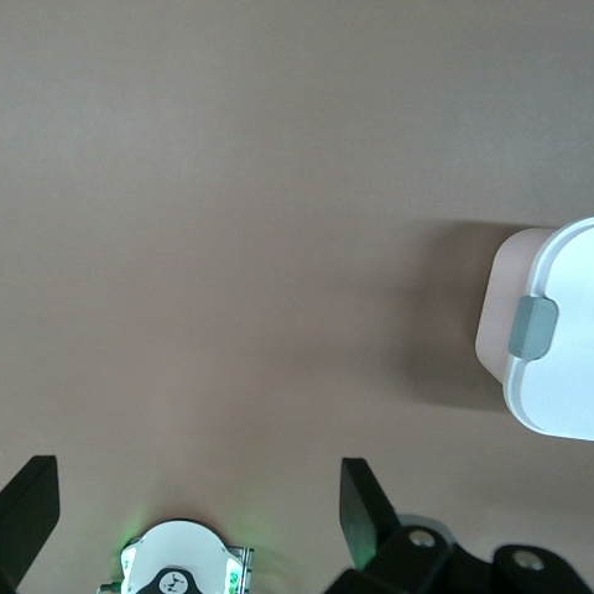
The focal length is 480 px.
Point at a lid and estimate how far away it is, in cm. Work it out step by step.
Location: (562, 384)
Opposite edges: (563, 229), (563, 436)
Size in pixels = 436 - 229 = 207 px
Actual size ≈ 22.0 cm
Distance from the camera = focal length · actual size / size in pixels = 480 · 22.0 / 207 = 51.0 cm
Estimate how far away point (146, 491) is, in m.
0.715
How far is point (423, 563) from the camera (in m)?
0.096
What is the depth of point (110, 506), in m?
0.723
